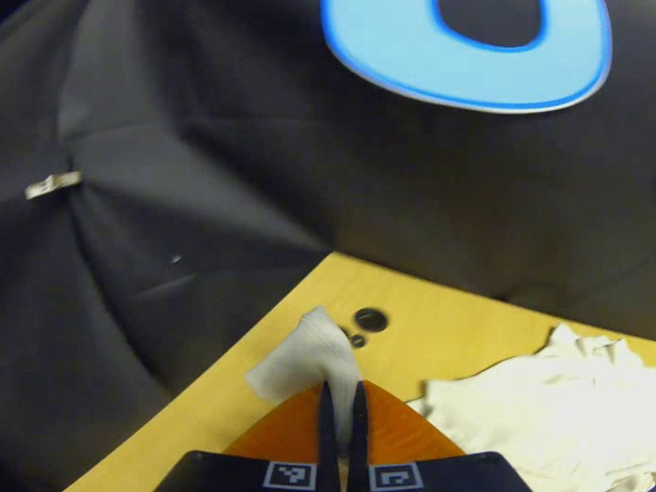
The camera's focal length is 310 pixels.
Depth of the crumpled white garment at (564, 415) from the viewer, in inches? 9.6 inches
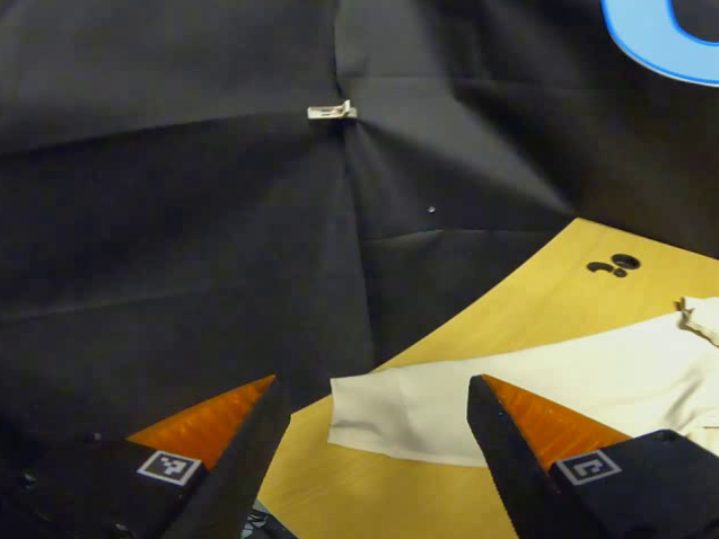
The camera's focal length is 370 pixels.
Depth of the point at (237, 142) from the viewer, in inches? 20.0 inches
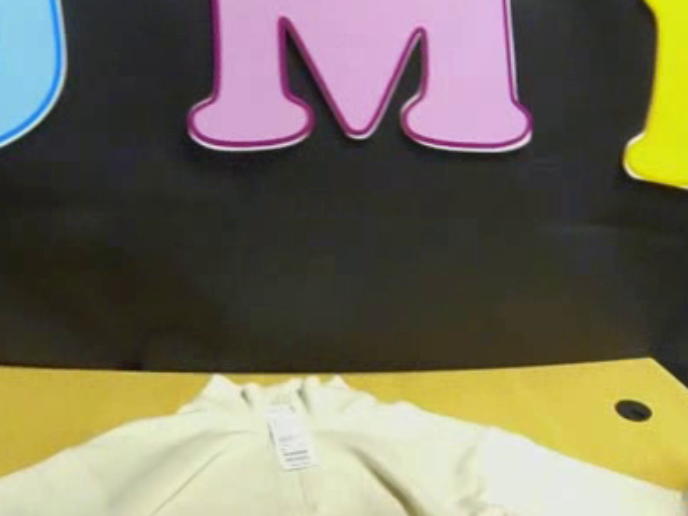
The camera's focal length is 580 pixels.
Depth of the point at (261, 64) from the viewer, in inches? 19.8 inches
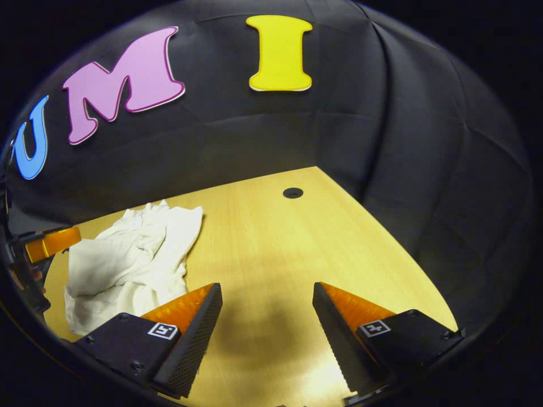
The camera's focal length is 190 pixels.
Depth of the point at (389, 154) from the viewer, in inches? 20.2 inches
